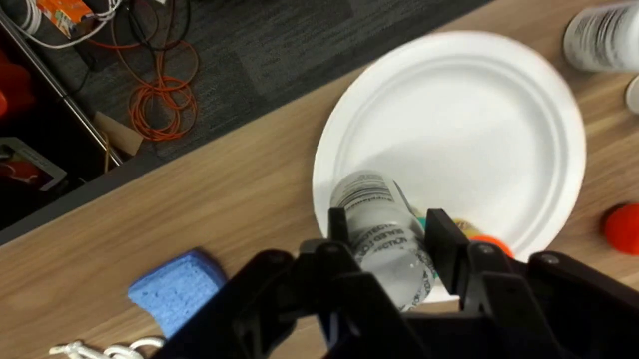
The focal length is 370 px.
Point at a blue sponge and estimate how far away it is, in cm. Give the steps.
Pixel: (171, 292)
Edges: (149, 313), (207, 258)
Apparent span = √((207 − 149)² + (313 − 258)²) = 80 px
Physical span ≈ 6.7 cm
Distance from the camera = focal length × physical span ÷ apparent span = 370 × 6.7 ÷ 80 = 31.0 cm
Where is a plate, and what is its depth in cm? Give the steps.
Pixel: (456, 117)
Edges: (326, 124), (585, 157)
Apparent span = √((585 − 326)² + (157 − 124)²) = 261 px
Physical span ≈ 20.7 cm
Distance from the camera = focal length × physical span ÷ apparent span = 370 × 20.7 ÷ 261 = 29.3 cm
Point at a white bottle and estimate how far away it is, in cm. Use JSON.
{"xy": [385, 227], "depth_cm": 15.8}
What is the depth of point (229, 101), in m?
1.334
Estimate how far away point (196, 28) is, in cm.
125.1
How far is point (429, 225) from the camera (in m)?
0.164
